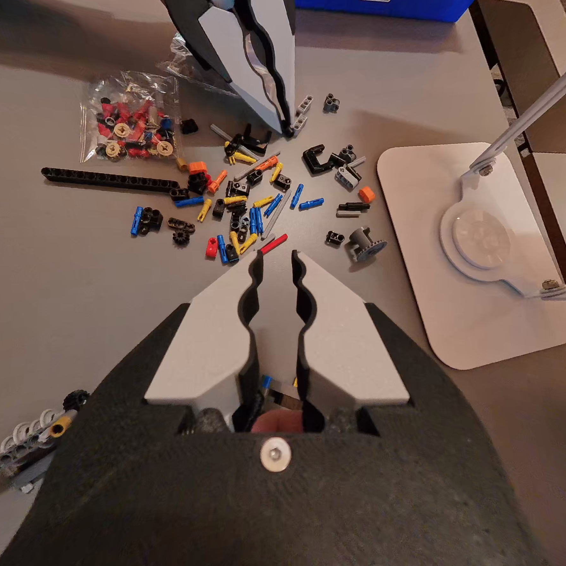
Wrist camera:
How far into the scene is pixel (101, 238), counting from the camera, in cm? 20.2
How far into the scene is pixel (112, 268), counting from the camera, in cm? 19.9
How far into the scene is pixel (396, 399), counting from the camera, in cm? 6.5
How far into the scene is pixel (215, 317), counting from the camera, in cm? 8.7
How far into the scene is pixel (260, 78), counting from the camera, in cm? 20.7
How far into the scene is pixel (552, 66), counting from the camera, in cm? 35.2
